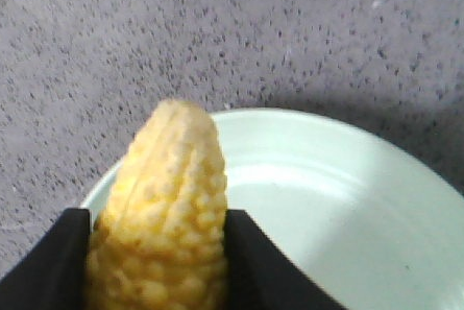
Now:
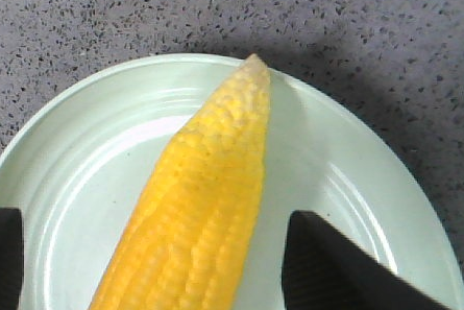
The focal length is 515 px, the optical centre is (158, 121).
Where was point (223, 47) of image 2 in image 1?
[297, 100]
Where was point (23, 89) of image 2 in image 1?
[103, 136]
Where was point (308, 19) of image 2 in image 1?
[382, 75]
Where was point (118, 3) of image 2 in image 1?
[194, 58]
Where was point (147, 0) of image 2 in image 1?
[222, 56]
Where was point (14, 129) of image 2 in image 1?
[94, 173]
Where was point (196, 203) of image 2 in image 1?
hidden
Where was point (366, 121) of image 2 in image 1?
[444, 175]
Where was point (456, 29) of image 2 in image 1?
out of view
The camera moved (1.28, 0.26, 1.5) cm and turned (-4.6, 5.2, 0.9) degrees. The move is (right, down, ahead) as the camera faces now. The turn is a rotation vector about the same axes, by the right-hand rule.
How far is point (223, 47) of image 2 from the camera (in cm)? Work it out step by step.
In image 1: (297, 100)
Lens distortion: small
With the camera's turn undone = (297, 100) rotated by (4.6, -5.2, -0.9) degrees = (248, 57)
Disparity in x = 248 − 223 = 25 px
Pixels from centre = 248 − 158 = 90 px
Depth = (focal length × move right − pixels from centre × move ahead) ÷ disparity = (515 × 1.28 − 90 × 1.5) ÷ 25 = (659.2 − 135) ÷ 25 = 524.2 ÷ 25 = 21.0 cm
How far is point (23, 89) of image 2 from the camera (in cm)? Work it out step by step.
In image 1: (103, 136)
Lens distortion: small
With the camera's turn undone = (103, 136) rotated by (4.6, -5.2, -0.9) degrees = (55, 96)
Disparity in x = 55 − 23 = 32 px
Pixels from centre = 55 − 158 = -103 px
Depth = (focal length × move right − pixels from centre × move ahead) ÷ disparity = (515 × 1.28 − (-103) × 1.5) ÷ 32 = (659.2 − (-154.5)) ÷ 32 = 813.7 ÷ 32 = 25.4 cm
